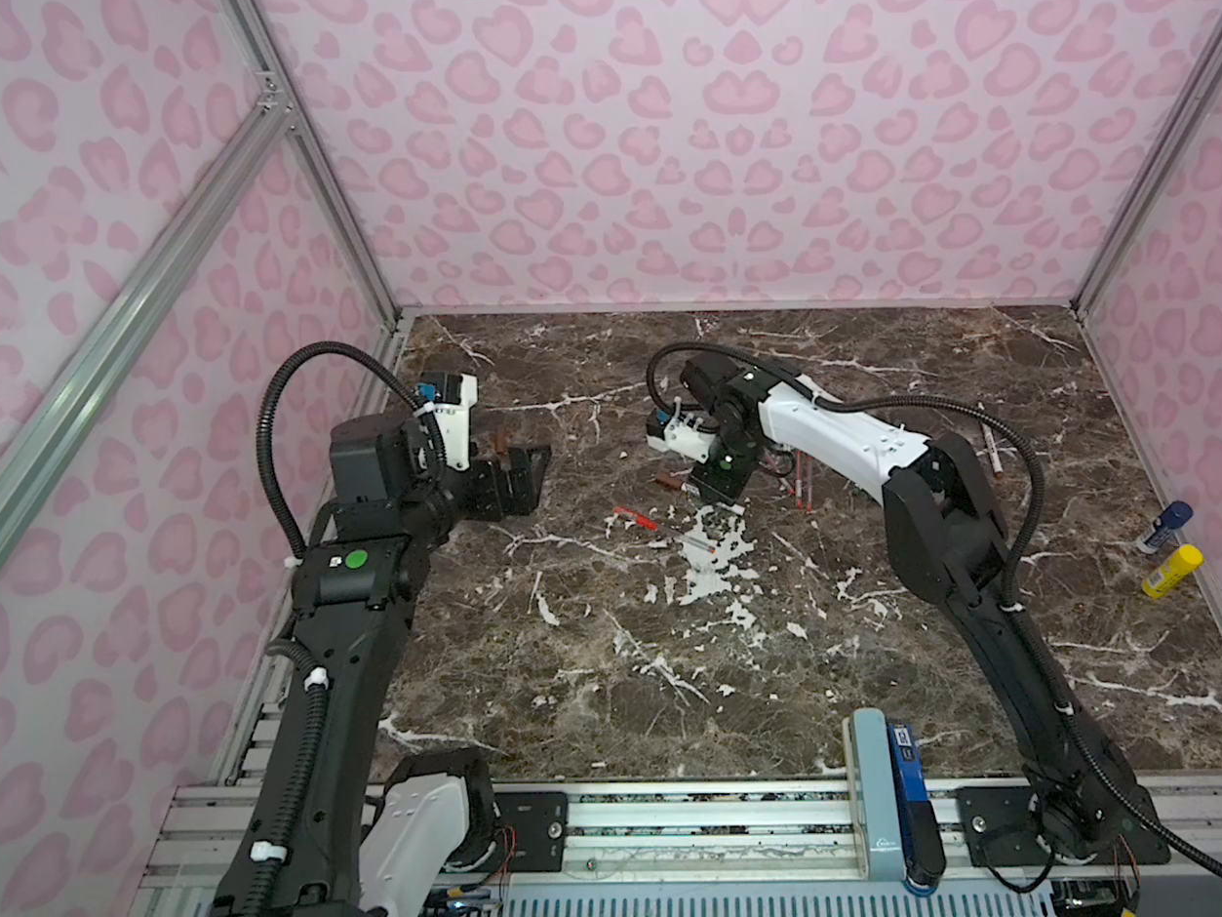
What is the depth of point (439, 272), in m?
1.218
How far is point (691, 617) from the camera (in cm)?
89.8
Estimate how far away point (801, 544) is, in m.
0.956
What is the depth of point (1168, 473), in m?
1.068
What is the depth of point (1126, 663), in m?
0.858
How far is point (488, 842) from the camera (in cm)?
71.9
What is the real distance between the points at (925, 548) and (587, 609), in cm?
46.4
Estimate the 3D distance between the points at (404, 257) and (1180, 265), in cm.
118.0
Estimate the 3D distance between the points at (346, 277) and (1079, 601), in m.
1.150
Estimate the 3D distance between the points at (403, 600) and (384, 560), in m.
0.034
